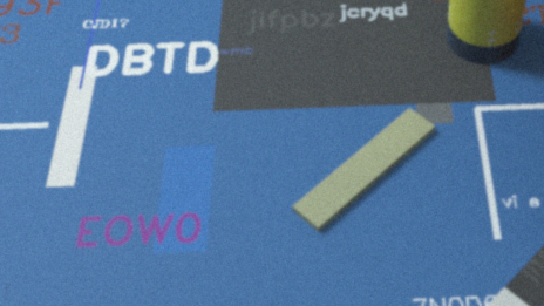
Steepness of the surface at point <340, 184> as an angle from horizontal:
0 deg
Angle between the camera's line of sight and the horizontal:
53 deg
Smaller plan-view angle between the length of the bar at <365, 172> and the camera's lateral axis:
43 deg
